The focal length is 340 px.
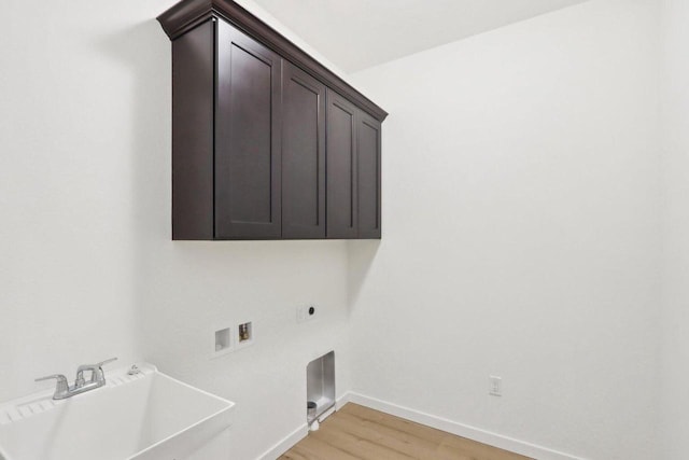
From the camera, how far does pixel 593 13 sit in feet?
6.70

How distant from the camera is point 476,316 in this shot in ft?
7.83

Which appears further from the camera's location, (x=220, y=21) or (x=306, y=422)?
(x=306, y=422)

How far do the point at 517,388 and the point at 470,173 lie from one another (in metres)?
1.48

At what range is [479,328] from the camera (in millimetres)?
2377

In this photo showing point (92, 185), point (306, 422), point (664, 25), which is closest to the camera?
point (92, 185)

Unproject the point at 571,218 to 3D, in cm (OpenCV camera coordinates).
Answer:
(141, -7, 209)

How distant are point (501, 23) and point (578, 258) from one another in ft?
5.34

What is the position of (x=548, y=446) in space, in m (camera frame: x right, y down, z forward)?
(1.30, 1.37, 2.14)

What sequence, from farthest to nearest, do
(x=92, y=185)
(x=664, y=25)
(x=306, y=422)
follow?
(x=306, y=422), (x=664, y=25), (x=92, y=185)

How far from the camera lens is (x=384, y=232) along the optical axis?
2785mm

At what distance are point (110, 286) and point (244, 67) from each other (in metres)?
1.11

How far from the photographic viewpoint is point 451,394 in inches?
97.5

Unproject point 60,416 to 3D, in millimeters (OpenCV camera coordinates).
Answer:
(-941, 618, 1119)

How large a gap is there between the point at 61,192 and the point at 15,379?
0.65 meters

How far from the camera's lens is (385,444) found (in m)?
2.29

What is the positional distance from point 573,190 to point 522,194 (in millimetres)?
278

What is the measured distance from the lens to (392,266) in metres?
2.74

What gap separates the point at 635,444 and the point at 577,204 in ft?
4.60

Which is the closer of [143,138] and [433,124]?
[143,138]

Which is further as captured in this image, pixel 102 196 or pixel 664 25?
pixel 664 25

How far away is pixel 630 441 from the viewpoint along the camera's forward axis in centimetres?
193

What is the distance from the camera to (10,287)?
112cm
